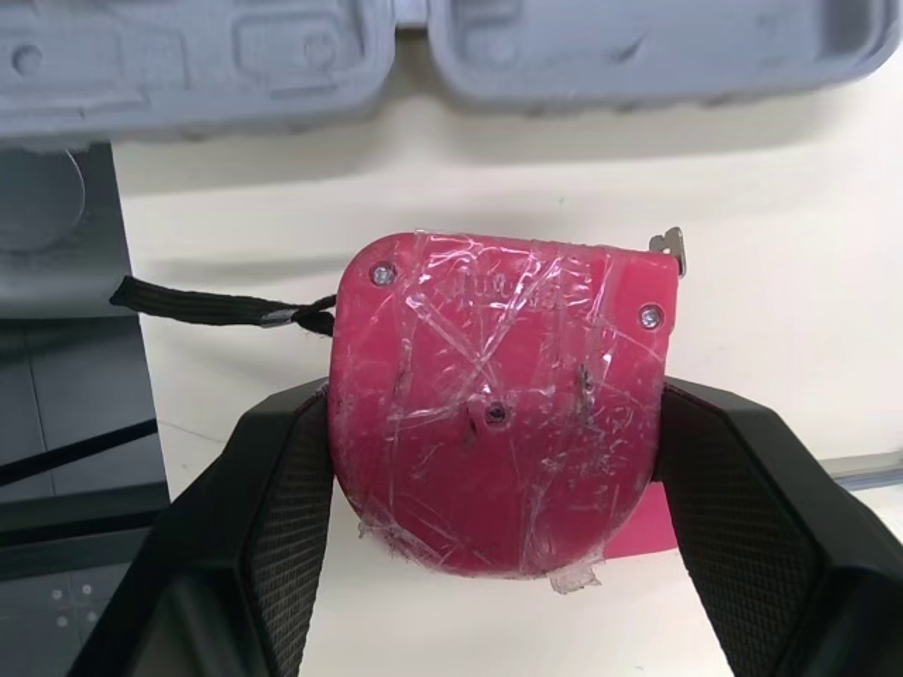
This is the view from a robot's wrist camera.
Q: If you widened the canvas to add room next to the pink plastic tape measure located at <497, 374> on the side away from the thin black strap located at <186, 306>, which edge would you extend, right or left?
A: right
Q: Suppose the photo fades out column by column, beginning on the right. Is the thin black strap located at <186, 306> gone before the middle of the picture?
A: no
